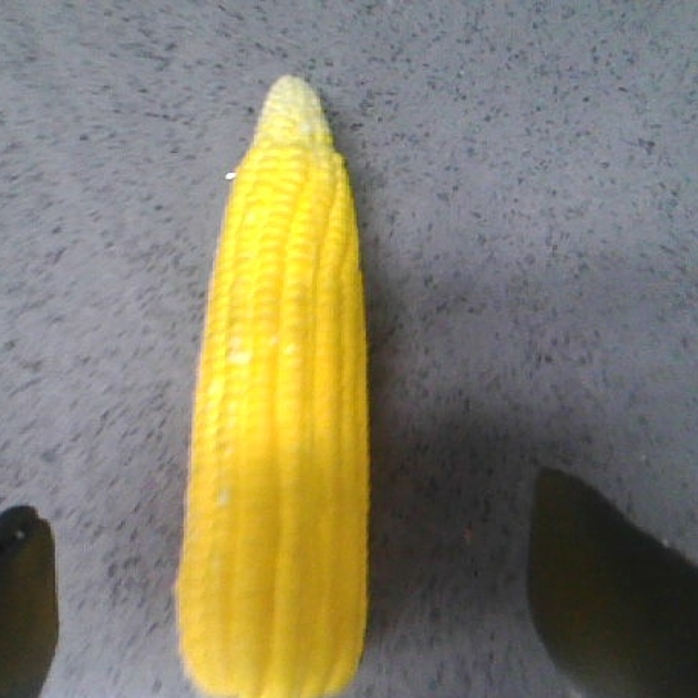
Measured along the approach axis, the fingertips are short of the corn seen at (x=273, y=570) by 2 inches.
The gripper is lined up with the corn seen at (x=273, y=570) once it moves 0 inches to the left and 2 inches down.
